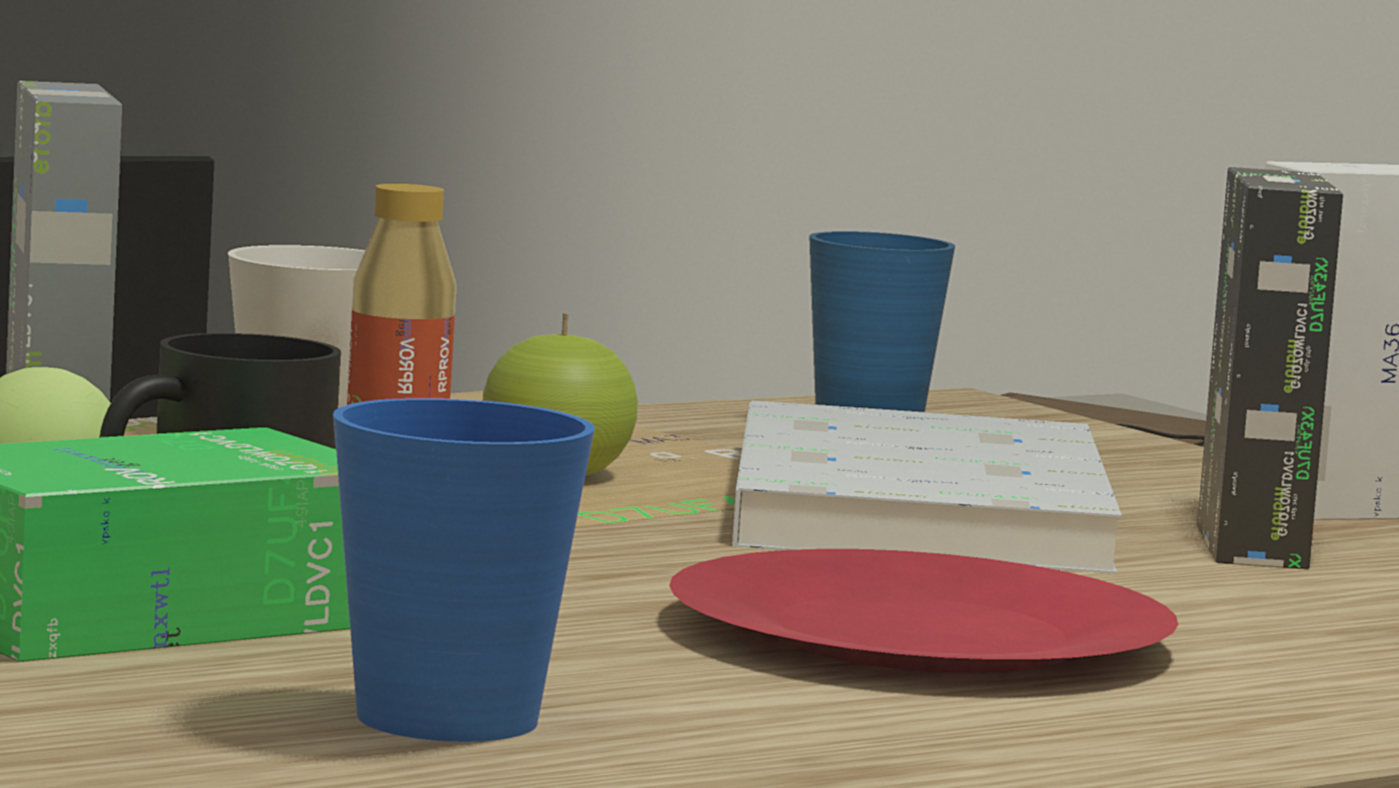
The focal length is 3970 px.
What's the distance from my viewpoint to the cup at (456, 559)? Give it in m. Use a full sentence.
The distance from the camera to the cup at (456, 559) is 1.31 metres.
what depth is the box at (167, 542) at
Give it in m. Answer in a sentence.
The distance from the camera to the box at (167, 542) comes out to 1.43 metres.
The point at (231, 623) and the book at (924, 486): which one is nearer to the camera? Use a full sentence.
Comparing the point at (231, 623) and the book at (924, 486), the smaller distance from the camera belongs to the point at (231, 623).
How much farther into the scene does the point at (841, 376) lie than the point at (757, 586)? Give it in m. Use a full sentence.
The point at (841, 376) is more remote from the camera than the point at (757, 586) by 0.37 metres.
I want to know how far the book at (924, 486) is from the cup at (456, 559). Give it in m. Reply in plain English.
Straight-line distance, the book at (924, 486) to the cup at (456, 559): 0.45 metres.
So how far away from us is the point at (258, 540) in this picture? Give it in m. Use a full sentence.
The point at (258, 540) has a depth from the camera of 1.45 metres.
Give the depth of the point at (1279, 762) relative to the camera. Give it in m. Use a full sentence.
In this image, the depth of the point at (1279, 762) is roughly 1.38 metres.
